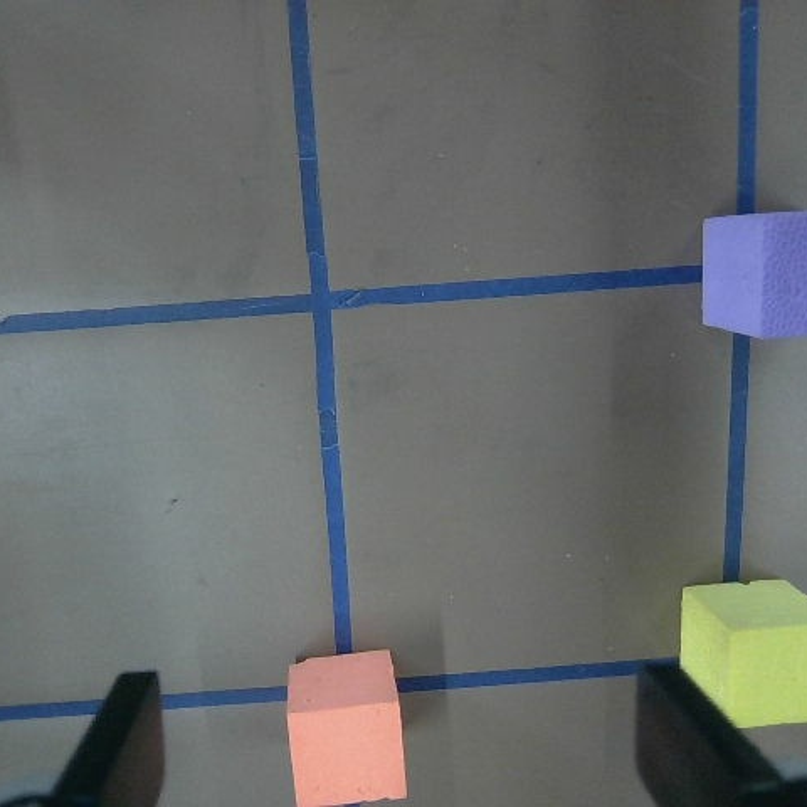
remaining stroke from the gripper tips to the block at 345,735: 9.7 in.
